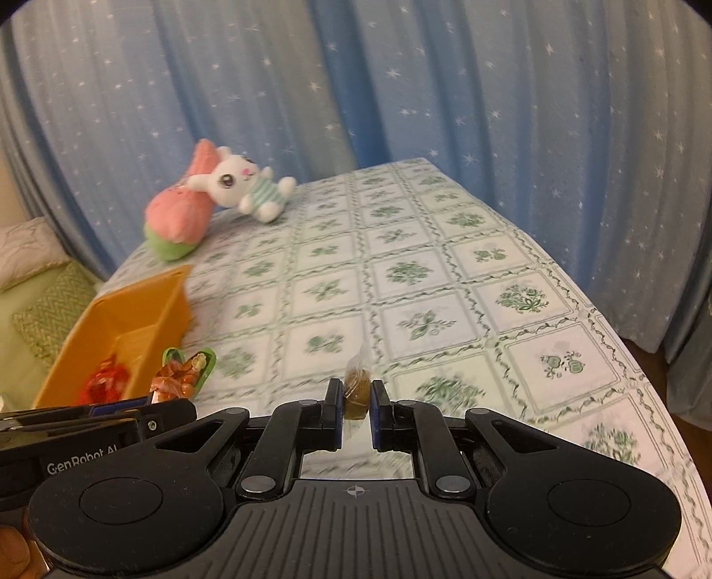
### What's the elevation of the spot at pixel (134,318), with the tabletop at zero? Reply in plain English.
It's 0.020 m up.

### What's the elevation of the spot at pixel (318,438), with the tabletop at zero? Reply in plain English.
It's 0.146 m up.

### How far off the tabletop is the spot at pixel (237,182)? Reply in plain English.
It's 0.097 m up.

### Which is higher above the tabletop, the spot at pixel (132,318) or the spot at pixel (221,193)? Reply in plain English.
The spot at pixel (221,193) is higher.

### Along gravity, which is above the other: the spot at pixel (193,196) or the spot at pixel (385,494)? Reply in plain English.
It's the spot at pixel (385,494).

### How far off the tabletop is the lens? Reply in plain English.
It's 0.226 m up.

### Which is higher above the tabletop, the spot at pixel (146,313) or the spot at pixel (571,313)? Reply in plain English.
The spot at pixel (146,313) is higher.

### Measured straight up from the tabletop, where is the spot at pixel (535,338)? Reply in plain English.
It's 0.000 m up.

